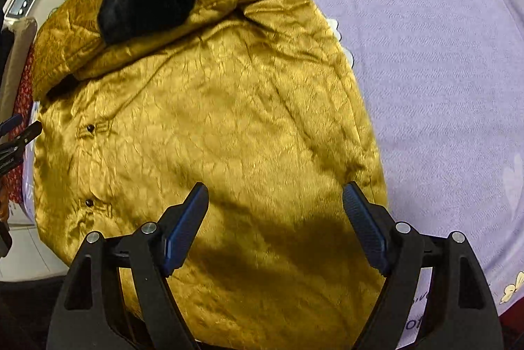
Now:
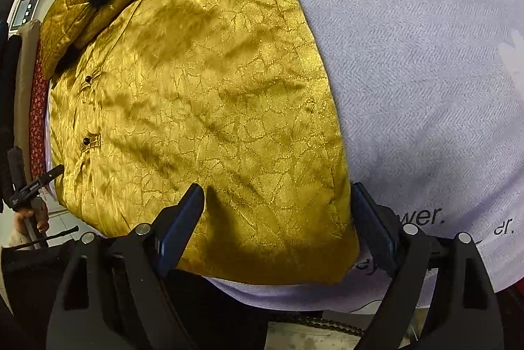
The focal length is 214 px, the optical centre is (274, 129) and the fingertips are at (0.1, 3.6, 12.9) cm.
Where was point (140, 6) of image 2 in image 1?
[168, 66]
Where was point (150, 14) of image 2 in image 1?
[183, 84]
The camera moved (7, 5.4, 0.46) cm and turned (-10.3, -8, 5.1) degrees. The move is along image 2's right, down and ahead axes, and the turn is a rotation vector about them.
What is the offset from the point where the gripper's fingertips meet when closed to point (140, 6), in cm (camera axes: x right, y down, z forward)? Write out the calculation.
Same point in image 1: (168, 66)
Lens distortion: too large to triangulate
Depth by eye ~ 18.2 cm
Right of the camera ~ -15.5 cm
Down from the camera ~ -14.2 cm
Offset = (right, down, depth) - fingertips = (-15.5, -14.2, 18.2) - (0.1, 3.6, 12.9) = (-15.6, -17.8, 5.3) cm
Between the fingers? no
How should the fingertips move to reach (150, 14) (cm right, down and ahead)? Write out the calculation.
Same point in image 1: (183, 84)
Lens distortion: too large to triangulate
Depth by eye ~ 17.4 cm
Right of the camera ~ -13.1 cm
Down from the camera ~ -12.1 cm
Offset = (right, down, depth) - fingertips = (-13.1, -12.1, 17.4) - (0.1, 3.6, 12.9) = (-13.2, -15.7, 4.5) cm
Between the fingers? no
